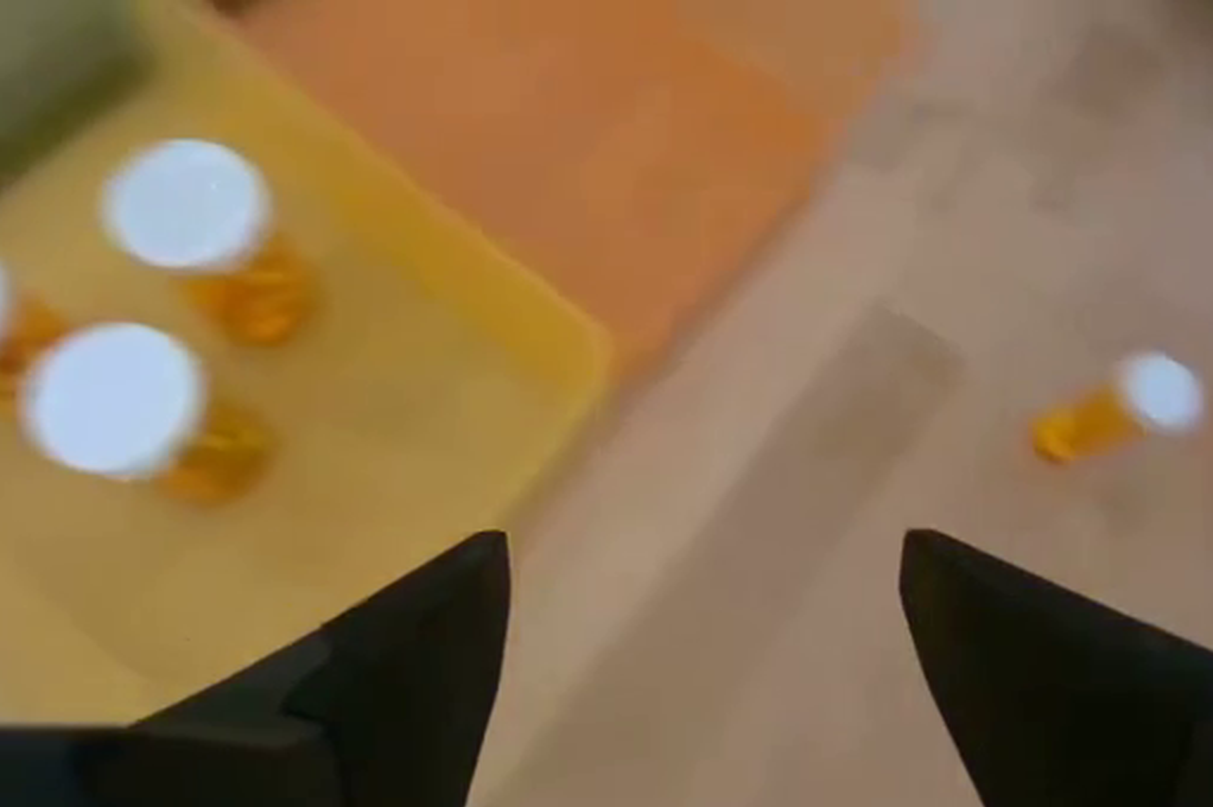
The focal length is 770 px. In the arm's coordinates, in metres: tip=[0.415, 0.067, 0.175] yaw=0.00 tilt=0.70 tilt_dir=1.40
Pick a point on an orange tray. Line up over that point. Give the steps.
Orange tray: pixel (89, 596)
Going straight down, the gripper lands at: (597, 649)
Offset right in the picture: about -0.175 m
Offset up in the picture: about 0.015 m
Picture right, in the arm's axes = (cos(yaw), sin(yaw)) = (cos(0.00), sin(0.00)) = (1.000, 0.000)
Picture up, in the arm's axes = (-sin(yaw), cos(yaw)) = (0.000, 1.000)
Move = offset right * picture right + offset up * picture up = -0.175 * (1.000, 0.000) + 0.015 * (0.000, 1.000) = (-0.175, 0.015) m
Goal = tip + move = (0.415, 0.067) + (-0.175, 0.015) = (0.240, 0.082) m
Distance to move = sqrt((-0.175)^2 + 0.015^2) = 0.176 m
Lined up before moving (within 0.02 m)? 0.176 >= 0.02, so no
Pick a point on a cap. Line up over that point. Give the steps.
Cap: pixel (115, 390)
Going straight down, the gripper lands at: (597, 649)
Offset right in the picture: about -0.145 m
Offset up in the picture: about 0.065 m
Picture right, in the arm's axes = (cos(yaw), sin(yaw)) = (cos(0.00), sin(0.00)) = (1.000, 0.000)
Picture up, in the arm's axes = (-sin(yaw), cos(yaw)) = (0.000, 1.000)
Move = offset right * picture right + offset up * picture up = -0.145 * (1.000, 0.000) + 0.065 * (0.000, 1.000) = (-0.145, 0.065) m
Goal = tip + move = (0.415, 0.067) + (-0.145, 0.065) = (0.270, 0.132) m
Distance to move = sqrt((-0.145)^2 + 0.065^2) = 0.159 m
Lined up before moving (within 0.02 m)? 0.159 >= 0.02, so no
